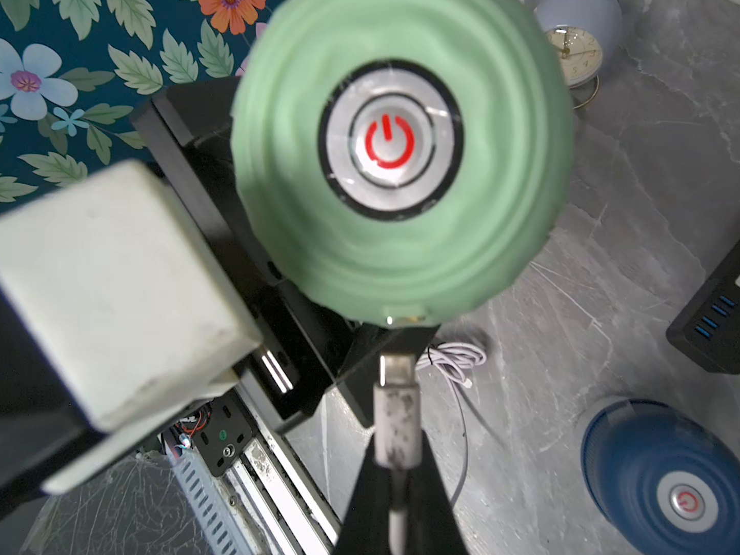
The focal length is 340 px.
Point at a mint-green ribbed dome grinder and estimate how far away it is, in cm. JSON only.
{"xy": [401, 105], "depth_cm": 7.2}
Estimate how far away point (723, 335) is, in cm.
28.1
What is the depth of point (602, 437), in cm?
24.4
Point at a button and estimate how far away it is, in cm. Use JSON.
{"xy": [685, 497], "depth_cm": 20.2}
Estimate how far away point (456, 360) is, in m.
0.362
